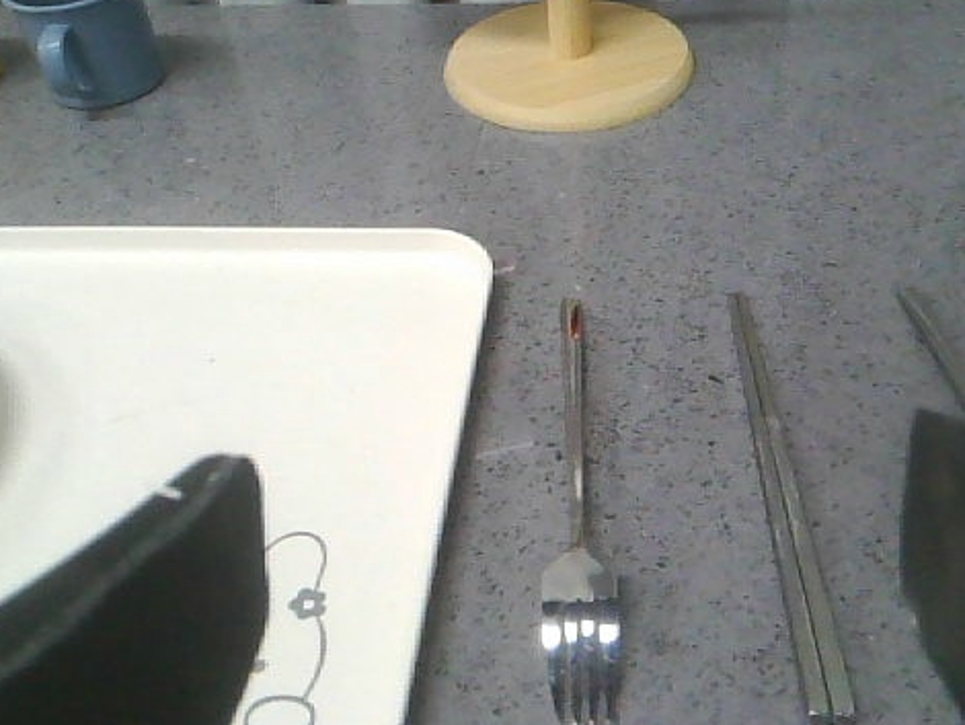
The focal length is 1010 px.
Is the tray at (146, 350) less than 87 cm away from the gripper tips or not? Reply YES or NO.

YES

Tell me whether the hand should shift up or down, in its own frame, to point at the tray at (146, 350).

down

